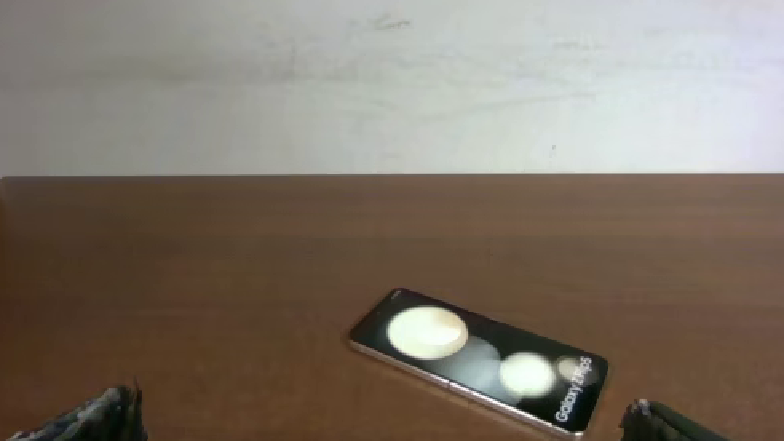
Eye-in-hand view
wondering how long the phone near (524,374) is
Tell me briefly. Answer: The real-world length of the phone near (524,374) comes to approximately 6.7 in.
